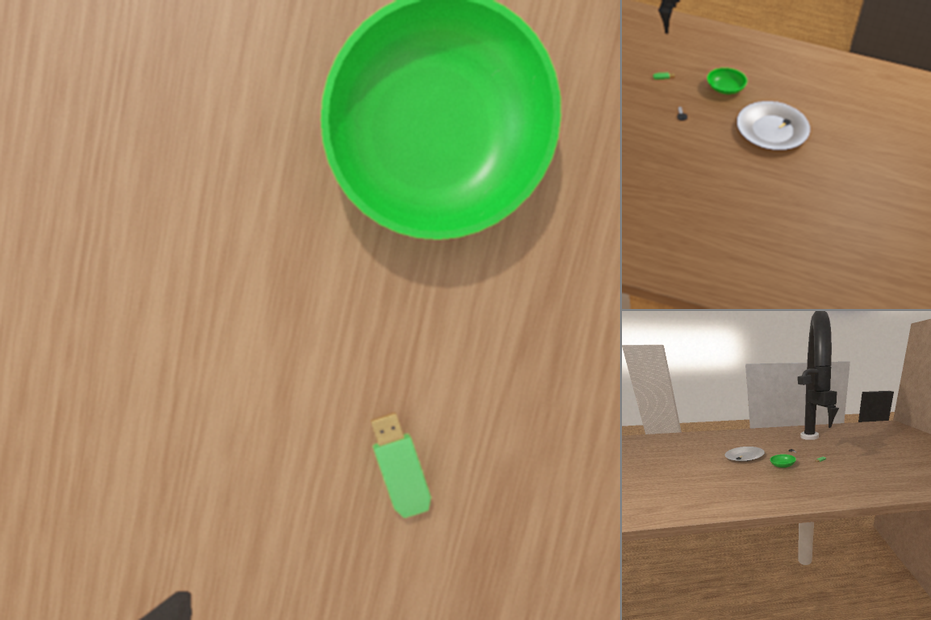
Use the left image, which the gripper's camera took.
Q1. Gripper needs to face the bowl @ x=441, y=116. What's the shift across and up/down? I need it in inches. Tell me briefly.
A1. Move 1.2 inches to the right and 5.6 inches up to align with the bowl @ x=441, y=116.

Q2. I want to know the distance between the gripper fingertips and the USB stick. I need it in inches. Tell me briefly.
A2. Close to 5.4 inches.

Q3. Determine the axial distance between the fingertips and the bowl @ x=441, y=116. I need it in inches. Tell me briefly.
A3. Around 5.4 inches forward.

